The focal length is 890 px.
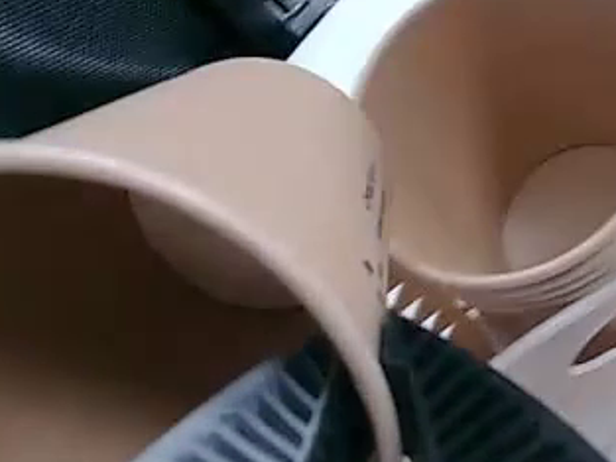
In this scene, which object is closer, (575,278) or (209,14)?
(575,278)

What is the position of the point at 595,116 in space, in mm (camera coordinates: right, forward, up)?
(75, 225, 30)

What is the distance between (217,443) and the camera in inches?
4.07

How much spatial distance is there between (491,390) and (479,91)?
4.88 inches

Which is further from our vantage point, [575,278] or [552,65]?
[552,65]

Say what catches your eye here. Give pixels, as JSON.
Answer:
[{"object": "tan paper cup", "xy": [36, 293]}]

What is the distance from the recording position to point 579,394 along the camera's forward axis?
23.7 centimetres

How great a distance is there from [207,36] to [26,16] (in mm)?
153

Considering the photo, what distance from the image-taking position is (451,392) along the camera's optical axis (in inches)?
4.51

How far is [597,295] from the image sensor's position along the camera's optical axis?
18.6 centimetres

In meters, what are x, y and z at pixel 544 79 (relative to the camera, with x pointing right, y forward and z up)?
(0.060, 0.219, 0.038)

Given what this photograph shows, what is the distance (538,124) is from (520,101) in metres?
0.011

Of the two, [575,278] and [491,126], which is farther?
[491,126]

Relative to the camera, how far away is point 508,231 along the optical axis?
243 millimetres

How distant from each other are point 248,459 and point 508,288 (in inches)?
3.67

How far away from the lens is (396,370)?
0.121 meters

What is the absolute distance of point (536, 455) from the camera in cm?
10.1

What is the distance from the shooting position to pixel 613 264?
180mm
